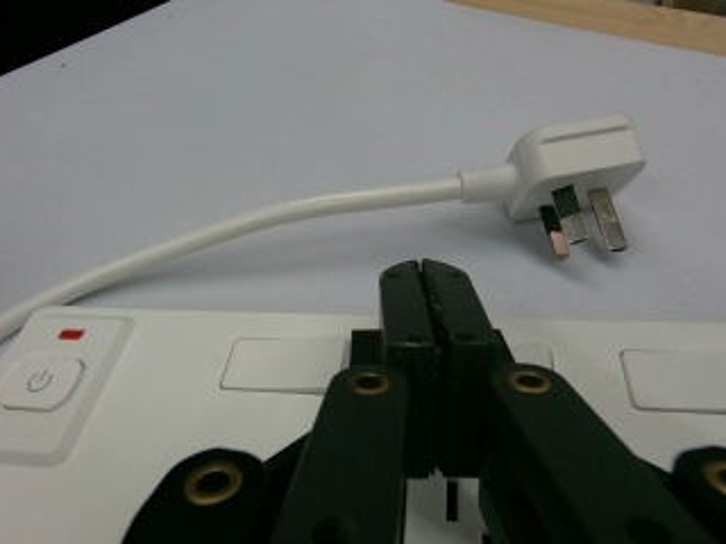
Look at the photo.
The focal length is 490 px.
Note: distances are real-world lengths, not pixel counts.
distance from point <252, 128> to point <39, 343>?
Approximately 139 millimetres.
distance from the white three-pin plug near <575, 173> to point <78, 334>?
Approximately 139 millimetres.
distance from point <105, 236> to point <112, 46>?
Approximately 191 millimetres.
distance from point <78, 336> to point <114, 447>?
Approximately 34 millimetres.
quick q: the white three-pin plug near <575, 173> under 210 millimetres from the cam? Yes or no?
Yes.
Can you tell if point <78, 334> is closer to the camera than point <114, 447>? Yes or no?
No.
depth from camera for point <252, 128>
Approximately 232 millimetres.
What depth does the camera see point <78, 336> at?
Approximately 125 millimetres.
